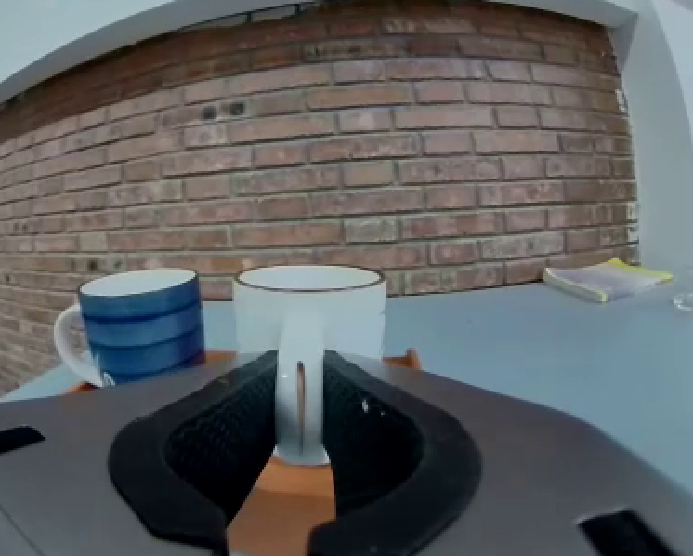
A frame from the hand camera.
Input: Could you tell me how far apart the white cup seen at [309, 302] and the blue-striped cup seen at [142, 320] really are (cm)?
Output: about 8.9 cm
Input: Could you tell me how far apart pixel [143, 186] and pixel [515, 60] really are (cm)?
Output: about 94.3 cm
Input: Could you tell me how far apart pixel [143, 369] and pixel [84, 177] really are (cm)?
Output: about 76.7 cm
